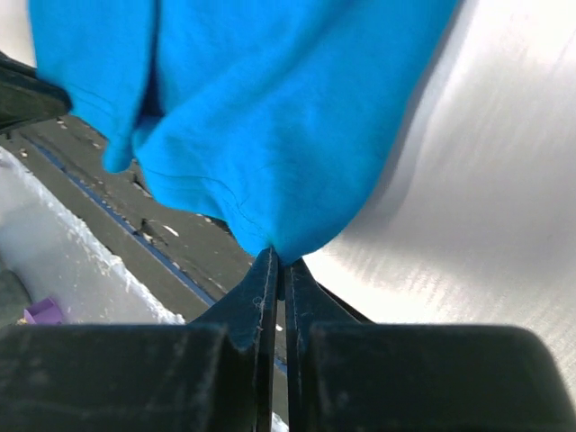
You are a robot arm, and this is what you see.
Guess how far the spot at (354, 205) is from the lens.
12.7 centimeters
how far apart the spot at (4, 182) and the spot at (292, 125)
46.2 centimeters
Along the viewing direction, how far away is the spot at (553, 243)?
10.2 centimeters
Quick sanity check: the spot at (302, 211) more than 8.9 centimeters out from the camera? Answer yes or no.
yes
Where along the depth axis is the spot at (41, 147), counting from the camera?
32.2 centimeters
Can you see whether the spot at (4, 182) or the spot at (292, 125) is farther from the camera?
the spot at (4, 182)
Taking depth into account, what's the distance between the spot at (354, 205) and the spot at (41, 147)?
30.4 centimeters
